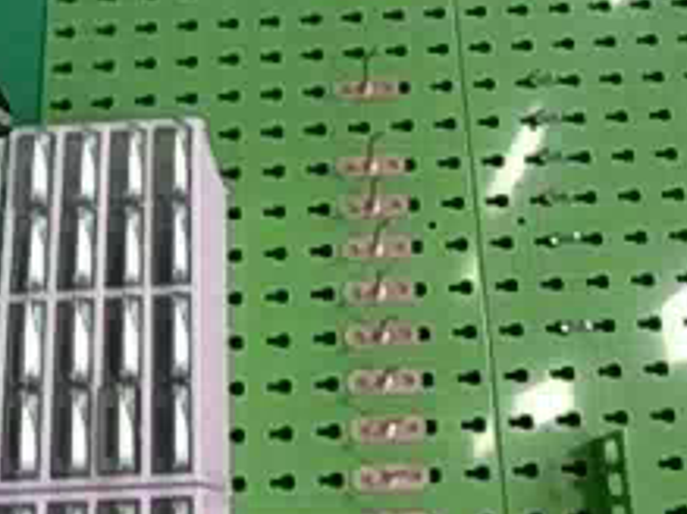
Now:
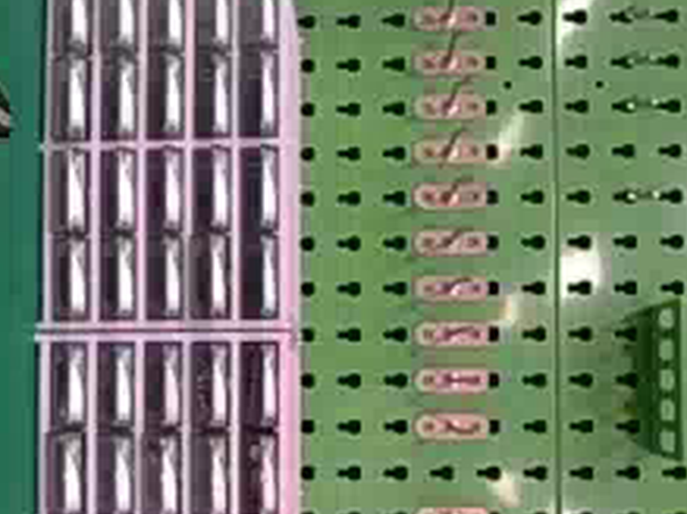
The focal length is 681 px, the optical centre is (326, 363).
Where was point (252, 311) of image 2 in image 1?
[163, 465]
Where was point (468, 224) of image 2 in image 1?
[402, 361]
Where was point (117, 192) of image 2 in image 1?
[23, 345]
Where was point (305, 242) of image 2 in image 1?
[235, 387]
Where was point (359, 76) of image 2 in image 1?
[285, 222]
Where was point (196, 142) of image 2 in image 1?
[106, 292]
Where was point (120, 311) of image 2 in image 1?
[22, 470]
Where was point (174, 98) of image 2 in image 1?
[85, 249]
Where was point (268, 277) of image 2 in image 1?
[180, 428]
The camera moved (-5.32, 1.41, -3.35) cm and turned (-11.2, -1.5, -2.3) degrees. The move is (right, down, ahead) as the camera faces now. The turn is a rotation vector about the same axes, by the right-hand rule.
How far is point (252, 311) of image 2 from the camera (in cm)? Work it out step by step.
In image 1: (163, 465)
Lens distortion: small
Without the rotation = (163, 465) rotated by (11.2, 1.5, 2.3) degrees = (182, 325)
Shift in x = 182 - 252 = -70 px
Pixels from centre = 182 - 326 = -144 px
Depth = (focal length * move right - pixels from centre * move ahead) / shift = (681 * (-5.32) - (-144) * (-3.35)) / (-70) = (-3622.92 - 482.4) / (-70) = -4105.32 / (-70) = 58.6 cm
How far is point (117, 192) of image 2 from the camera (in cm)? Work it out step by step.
In image 1: (23, 345)
Lens distortion: small
Without the rotation = (23, 345) rotated by (11.2, 1.5, 2.3) degrees = (40, 198)
Shift in x = 40 - 117 = -77 px
Pixels from centre = 40 - 326 = -286 px
Depth = (focal length * move right - pixels from centre * move ahead) / shift = (681 * (-5.32) - (-286) * (-3.35)) / (-77) = (-3622.92 - 958.1) / (-77) = -4581.02 / (-77) = 59.5 cm
